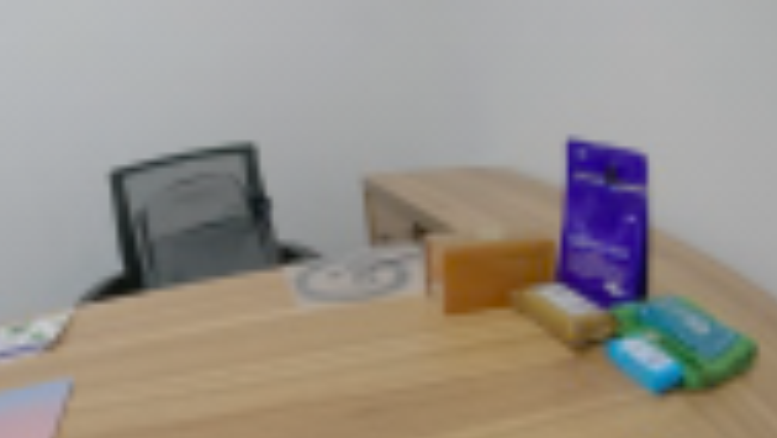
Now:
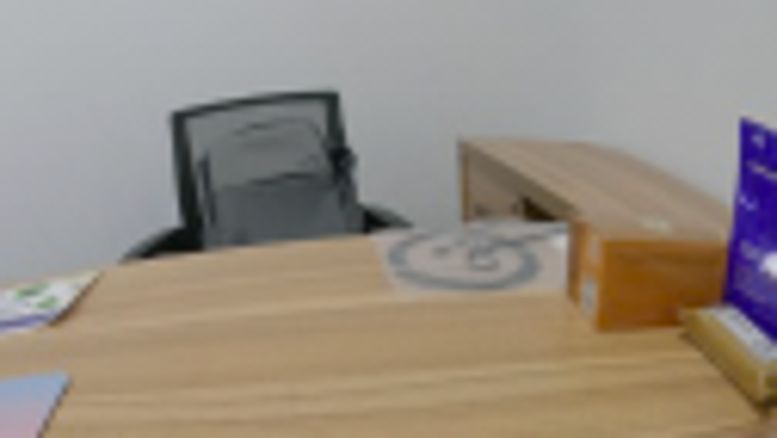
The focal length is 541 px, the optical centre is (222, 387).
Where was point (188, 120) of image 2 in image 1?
[125, 177]
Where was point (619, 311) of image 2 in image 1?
[464, 299]
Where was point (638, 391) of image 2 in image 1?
[470, 348]
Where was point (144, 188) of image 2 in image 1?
[86, 240]
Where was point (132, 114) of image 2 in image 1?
[72, 172]
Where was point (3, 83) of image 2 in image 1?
out of view
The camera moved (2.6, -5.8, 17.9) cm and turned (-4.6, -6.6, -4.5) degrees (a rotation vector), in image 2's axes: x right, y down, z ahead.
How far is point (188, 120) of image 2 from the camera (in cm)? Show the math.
In image 1: (125, 177)
Lens distortion: too large to triangulate
Depth by eye ~ 123.5 cm
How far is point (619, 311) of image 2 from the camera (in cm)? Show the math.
In image 1: (464, 299)
Lens distortion: too large to triangulate
Depth by eye ~ 33.2 cm
